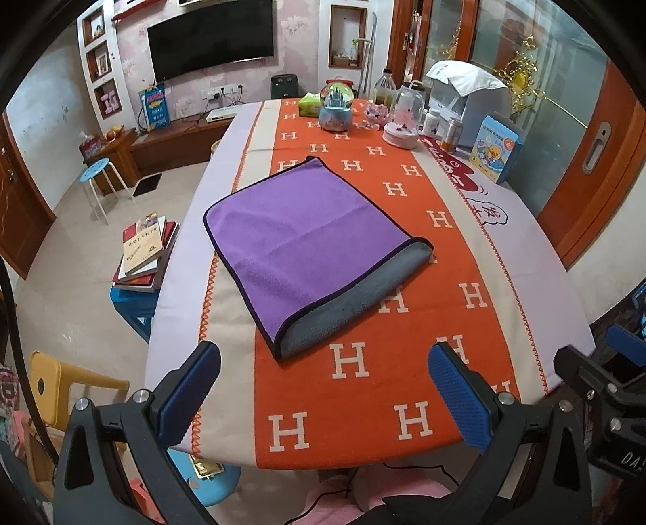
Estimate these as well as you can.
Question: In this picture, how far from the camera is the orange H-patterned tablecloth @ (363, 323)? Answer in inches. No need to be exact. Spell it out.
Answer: thirteen inches

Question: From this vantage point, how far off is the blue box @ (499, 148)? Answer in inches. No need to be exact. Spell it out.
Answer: twenty inches

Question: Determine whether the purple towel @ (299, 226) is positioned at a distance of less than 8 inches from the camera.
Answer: no

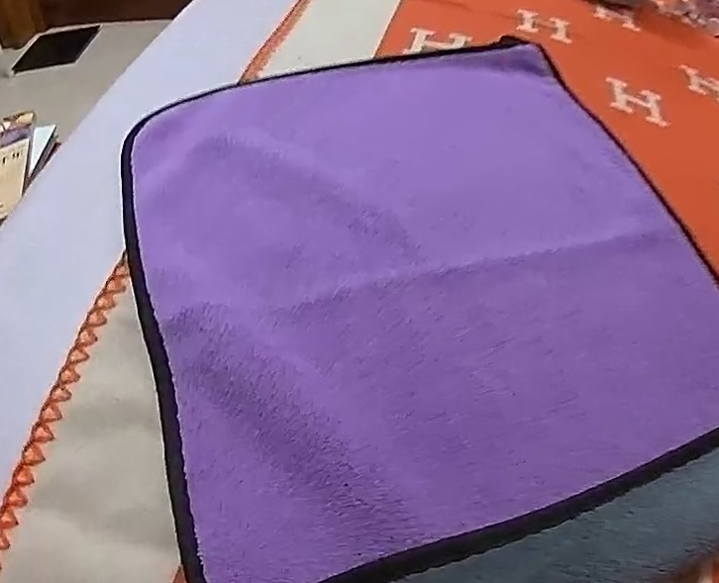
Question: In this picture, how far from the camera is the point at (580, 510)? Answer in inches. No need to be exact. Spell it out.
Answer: eight inches

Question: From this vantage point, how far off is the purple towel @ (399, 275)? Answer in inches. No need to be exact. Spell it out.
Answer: eleven inches

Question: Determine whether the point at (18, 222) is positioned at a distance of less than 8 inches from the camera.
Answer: no

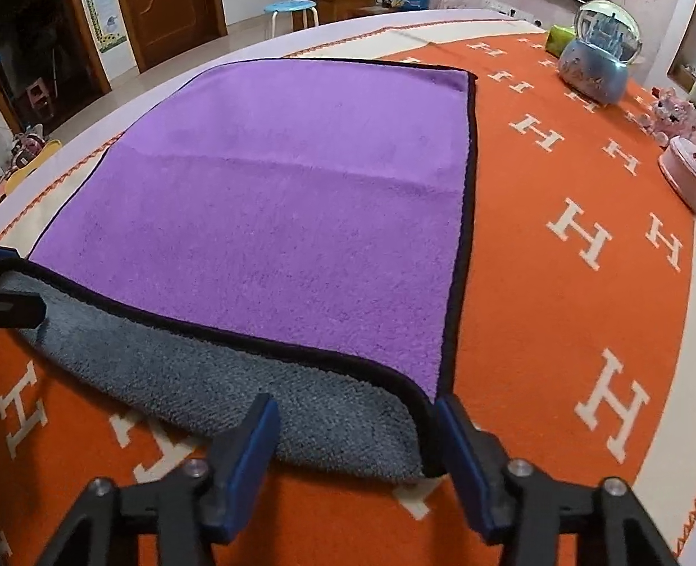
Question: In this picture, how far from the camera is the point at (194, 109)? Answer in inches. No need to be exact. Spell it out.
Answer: ten inches

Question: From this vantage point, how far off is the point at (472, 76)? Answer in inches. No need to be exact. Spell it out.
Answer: eleven inches

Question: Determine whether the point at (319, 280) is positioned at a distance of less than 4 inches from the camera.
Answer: no

